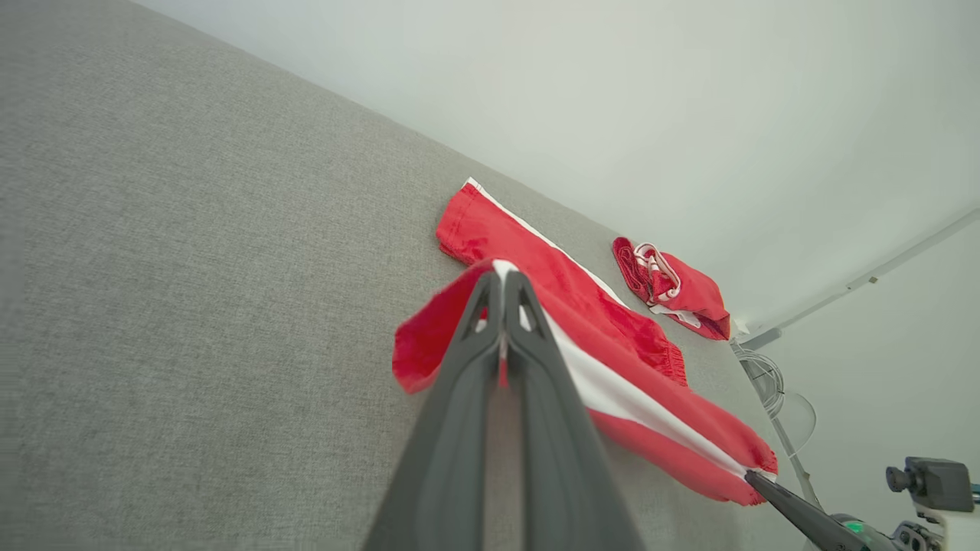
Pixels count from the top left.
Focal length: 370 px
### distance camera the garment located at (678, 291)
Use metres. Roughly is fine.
0.48 metres

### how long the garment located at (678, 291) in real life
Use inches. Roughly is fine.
8 inches

